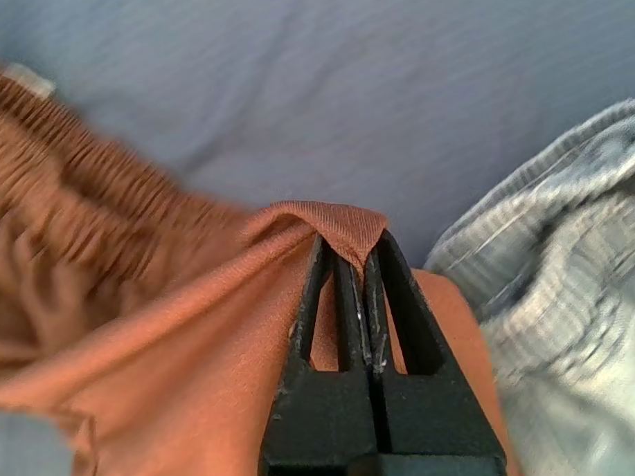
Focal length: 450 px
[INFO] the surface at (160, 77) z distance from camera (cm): 27
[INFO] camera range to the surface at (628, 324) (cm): 19
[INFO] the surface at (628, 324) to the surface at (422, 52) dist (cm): 17
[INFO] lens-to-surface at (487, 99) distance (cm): 25
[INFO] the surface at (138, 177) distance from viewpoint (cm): 26
